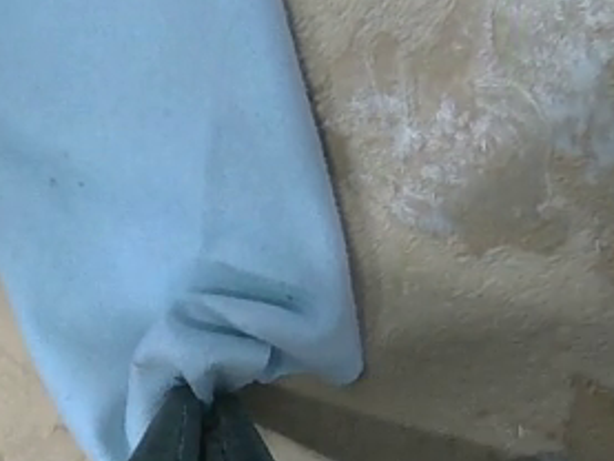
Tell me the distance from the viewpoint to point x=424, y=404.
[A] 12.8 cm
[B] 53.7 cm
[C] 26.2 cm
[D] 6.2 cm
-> A
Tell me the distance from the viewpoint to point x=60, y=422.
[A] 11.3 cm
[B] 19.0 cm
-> B
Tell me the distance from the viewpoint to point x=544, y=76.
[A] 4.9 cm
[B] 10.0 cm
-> B
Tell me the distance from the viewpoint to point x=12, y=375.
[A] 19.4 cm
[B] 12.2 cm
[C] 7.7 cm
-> A
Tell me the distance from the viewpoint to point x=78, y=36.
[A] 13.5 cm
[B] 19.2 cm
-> A
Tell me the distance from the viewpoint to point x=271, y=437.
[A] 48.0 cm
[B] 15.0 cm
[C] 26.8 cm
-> B
